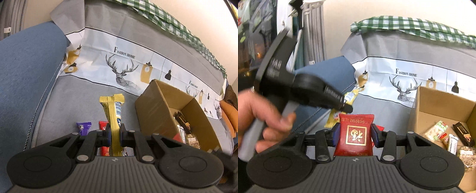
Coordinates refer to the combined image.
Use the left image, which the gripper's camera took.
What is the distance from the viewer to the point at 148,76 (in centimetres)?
60.9

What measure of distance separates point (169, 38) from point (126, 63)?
0.310m

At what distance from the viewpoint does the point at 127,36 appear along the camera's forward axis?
1.617 feet

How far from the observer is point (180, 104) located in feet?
1.544

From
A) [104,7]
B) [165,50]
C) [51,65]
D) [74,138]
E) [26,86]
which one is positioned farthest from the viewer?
[165,50]

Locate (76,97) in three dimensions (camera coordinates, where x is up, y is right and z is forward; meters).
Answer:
(0.007, -0.125, 0.336)

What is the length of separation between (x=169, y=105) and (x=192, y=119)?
0.142m

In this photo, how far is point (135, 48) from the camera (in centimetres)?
53.3

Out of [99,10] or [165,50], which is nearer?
[99,10]

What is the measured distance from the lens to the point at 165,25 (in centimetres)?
46.7

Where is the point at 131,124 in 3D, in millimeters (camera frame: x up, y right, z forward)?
(-82, 51, 355)

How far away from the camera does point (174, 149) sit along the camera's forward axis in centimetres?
6.4

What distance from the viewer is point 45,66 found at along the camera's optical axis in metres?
0.224

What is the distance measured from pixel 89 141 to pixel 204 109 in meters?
1.099

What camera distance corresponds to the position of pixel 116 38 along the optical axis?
19.11 inches

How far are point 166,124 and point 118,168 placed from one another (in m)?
0.239

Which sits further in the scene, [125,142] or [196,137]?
[196,137]
